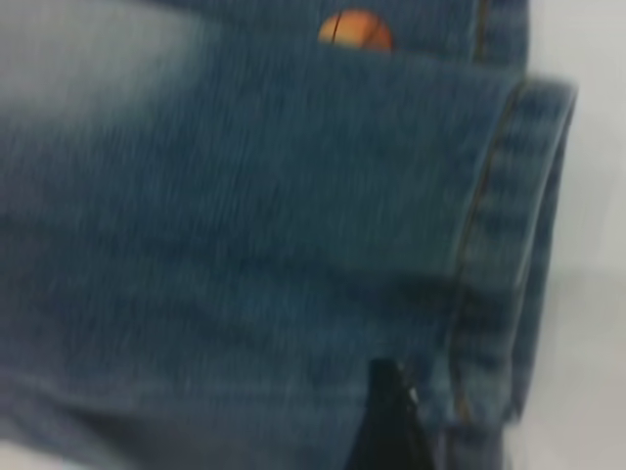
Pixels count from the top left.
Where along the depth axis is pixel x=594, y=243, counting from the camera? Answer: 8.2 inches.
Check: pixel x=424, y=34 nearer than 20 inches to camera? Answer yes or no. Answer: yes
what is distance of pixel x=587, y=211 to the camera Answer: Around 8.3 inches.
